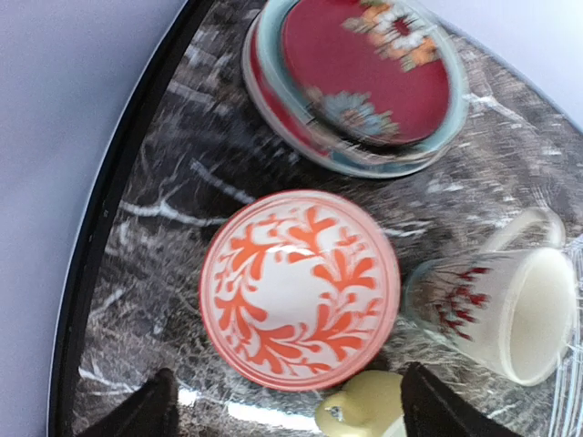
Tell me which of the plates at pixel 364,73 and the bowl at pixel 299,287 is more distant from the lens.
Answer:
the plates
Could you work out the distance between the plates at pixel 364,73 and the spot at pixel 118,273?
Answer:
approximately 10.5 inches
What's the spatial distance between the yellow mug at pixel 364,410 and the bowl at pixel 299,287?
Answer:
approximately 4.4 inches
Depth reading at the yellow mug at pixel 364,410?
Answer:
approximately 7.5 inches
